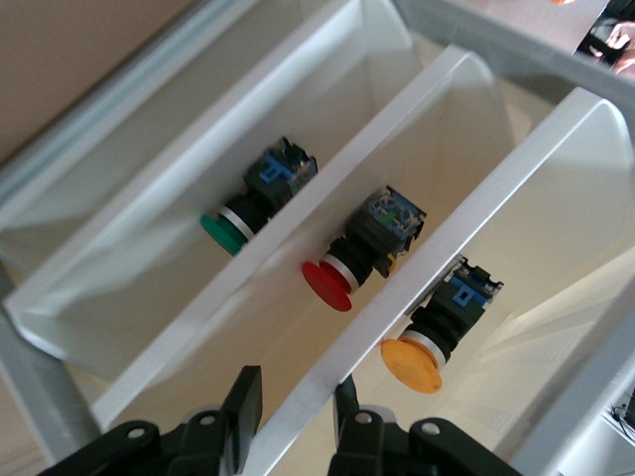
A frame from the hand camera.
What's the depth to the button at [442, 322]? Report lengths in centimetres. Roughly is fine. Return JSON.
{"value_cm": 23}

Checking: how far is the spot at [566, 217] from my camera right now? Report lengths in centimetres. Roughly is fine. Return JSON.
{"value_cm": 23}

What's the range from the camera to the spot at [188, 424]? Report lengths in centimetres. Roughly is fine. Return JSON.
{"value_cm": 11}

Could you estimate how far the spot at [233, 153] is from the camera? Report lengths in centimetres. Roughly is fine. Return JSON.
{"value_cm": 22}

